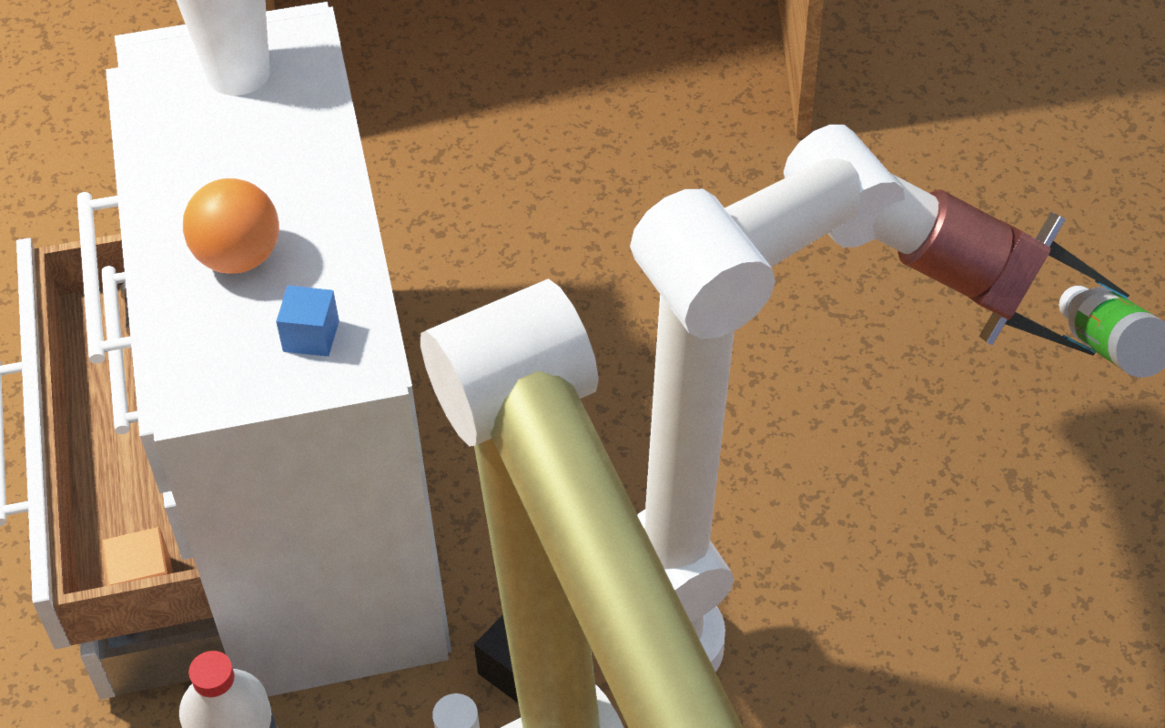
the bottle at pixel (1116,328) depth value (m) = 1.45
point (1011,211) z-depth (m) = 1.84
far object point (143,7) vs point (179,255) = point (143,7)
depth difference (point (24,450) farther than the cube at pixel (308,320)) (m) = 0.42
